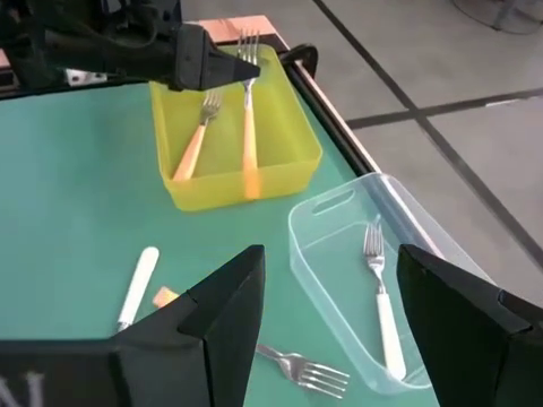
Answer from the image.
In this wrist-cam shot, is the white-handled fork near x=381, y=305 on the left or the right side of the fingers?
right
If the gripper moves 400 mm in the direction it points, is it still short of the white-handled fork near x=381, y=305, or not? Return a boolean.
False
